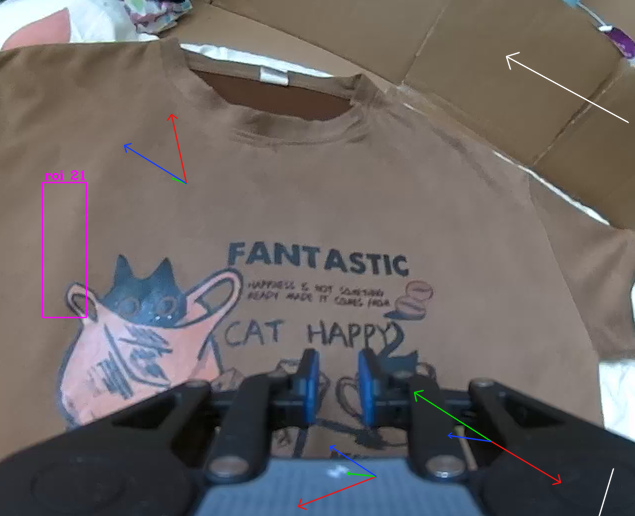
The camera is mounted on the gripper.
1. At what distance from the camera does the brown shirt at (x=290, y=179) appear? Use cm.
The distance from the camera to the brown shirt at (x=290, y=179) comes out to 24.1 cm.
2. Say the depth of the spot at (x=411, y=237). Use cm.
The spot at (x=411, y=237) is at a depth of 25.1 cm.
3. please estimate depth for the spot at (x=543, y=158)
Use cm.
The distance from the camera to the spot at (x=543, y=158) is 40.6 cm.
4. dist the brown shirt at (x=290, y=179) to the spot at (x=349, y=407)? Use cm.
As the crow flies, the brown shirt at (x=290, y=179) to the spot at (x=349, y=407) is 14.8 cm.
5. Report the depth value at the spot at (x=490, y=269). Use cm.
The estimated depth of the spot at (x=490, y=269) from the camera is 26.0 cm.
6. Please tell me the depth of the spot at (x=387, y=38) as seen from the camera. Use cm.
The spot at (x=387, y=38) has a depth from the camera of 39.0 cm.
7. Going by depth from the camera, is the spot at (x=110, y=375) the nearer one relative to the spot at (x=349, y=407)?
Yes
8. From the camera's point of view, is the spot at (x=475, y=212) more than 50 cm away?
No
